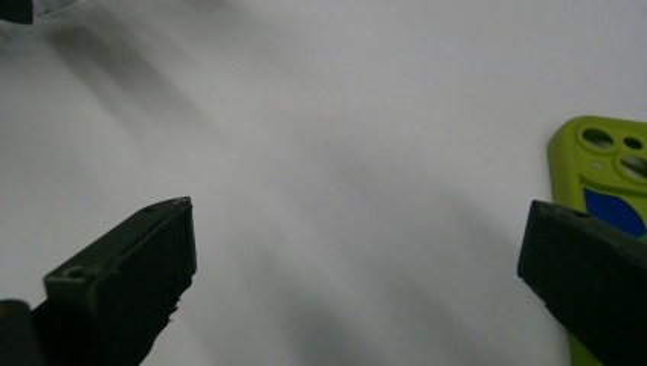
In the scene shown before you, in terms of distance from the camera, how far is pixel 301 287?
0.13 m

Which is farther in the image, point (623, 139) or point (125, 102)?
point (125, 102)

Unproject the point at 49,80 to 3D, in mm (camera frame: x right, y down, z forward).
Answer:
(-182, -68, 218)

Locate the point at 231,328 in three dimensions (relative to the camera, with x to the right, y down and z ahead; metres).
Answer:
(-0.035, 0.055, 0.125)

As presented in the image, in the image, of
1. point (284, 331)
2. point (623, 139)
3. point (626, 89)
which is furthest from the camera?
point (626, 89)

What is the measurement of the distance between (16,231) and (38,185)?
0.03 meters

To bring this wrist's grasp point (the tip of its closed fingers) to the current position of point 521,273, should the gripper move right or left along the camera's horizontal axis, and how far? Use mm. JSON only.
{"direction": "right", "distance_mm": 43}

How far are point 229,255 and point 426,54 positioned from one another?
0.16 m

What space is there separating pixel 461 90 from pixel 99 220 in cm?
19.6

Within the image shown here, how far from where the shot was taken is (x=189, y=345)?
12.3 cm

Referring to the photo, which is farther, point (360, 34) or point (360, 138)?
point (360, 34)

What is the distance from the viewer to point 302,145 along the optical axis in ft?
0.56

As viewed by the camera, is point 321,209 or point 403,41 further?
point 403,41

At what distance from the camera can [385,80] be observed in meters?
0.19

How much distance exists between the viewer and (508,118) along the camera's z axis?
0.17 m

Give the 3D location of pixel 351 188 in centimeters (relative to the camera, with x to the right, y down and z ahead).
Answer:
(1.3, 0.3, 15.4)

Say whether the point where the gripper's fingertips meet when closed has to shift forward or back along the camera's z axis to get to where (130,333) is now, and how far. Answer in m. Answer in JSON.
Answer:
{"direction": "back", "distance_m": 0.052}

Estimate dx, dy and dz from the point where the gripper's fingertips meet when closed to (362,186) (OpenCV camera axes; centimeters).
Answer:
(0.9, -0.5, 4.1)

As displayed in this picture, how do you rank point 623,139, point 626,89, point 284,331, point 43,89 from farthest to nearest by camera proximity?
point 43,89 → point 626,89 → point 623,139 → point 284,331

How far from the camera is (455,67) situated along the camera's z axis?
19.3cm

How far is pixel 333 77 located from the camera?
19.7cm

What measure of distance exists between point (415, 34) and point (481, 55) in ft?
0.14

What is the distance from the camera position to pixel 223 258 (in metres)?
0.14

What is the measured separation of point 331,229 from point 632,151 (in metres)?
0.13

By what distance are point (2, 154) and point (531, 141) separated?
0.28 meters

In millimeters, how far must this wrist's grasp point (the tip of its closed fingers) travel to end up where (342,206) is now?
37

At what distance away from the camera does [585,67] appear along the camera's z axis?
18.5 cm
